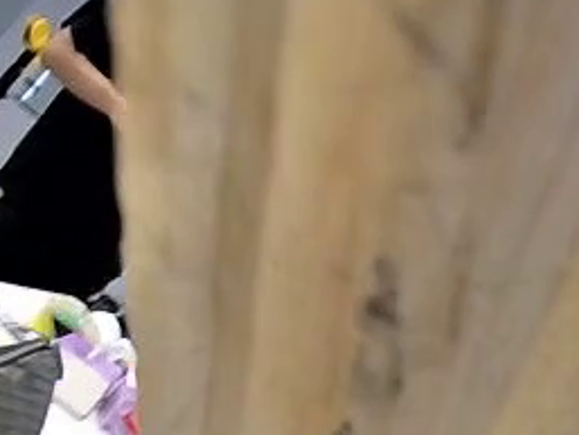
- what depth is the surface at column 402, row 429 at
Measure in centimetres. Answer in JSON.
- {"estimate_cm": 5.7}
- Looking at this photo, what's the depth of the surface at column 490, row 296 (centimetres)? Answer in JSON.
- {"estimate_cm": 4.7}
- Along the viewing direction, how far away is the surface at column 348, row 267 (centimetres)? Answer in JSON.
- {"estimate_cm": 4.6}
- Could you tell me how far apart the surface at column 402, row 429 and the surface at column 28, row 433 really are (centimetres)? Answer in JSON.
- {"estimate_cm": 4.9}
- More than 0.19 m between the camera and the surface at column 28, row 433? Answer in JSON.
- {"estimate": false}
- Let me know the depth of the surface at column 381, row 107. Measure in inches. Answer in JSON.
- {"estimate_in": 1.6}
